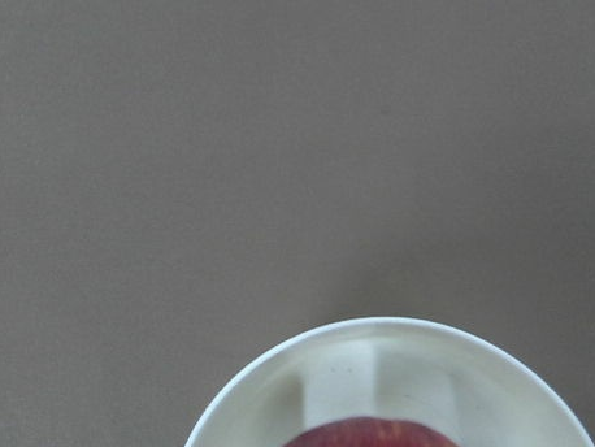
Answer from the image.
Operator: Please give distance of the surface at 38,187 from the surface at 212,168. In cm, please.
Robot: approximately 6.4 cm
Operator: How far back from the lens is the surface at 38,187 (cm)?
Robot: approximately 22.3 cm
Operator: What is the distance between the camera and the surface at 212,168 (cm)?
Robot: approximately 21.6 cm
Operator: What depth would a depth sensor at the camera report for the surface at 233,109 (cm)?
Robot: approximately 21.5 cm
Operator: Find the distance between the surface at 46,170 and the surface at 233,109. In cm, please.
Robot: approximately 7.2 cm
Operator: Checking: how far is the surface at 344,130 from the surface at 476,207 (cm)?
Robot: approximately 5.3 cm
